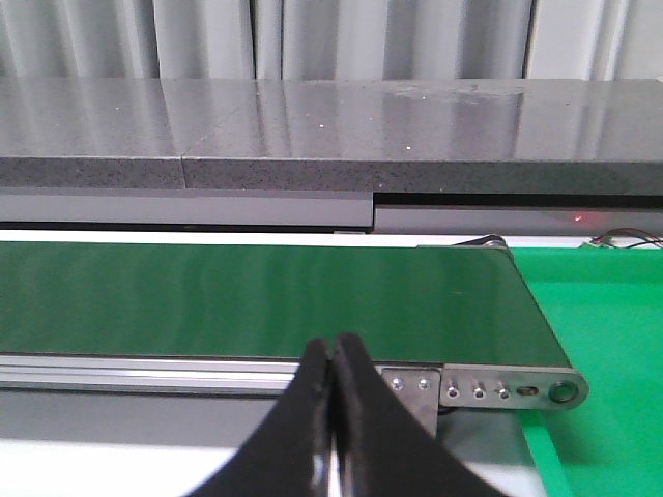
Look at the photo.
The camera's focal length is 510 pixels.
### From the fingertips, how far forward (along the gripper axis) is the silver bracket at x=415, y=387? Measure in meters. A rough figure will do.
around 0.15 meters

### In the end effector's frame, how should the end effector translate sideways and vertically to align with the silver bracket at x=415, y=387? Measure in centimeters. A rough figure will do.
right 5 centimeters, then down 12 centimeters

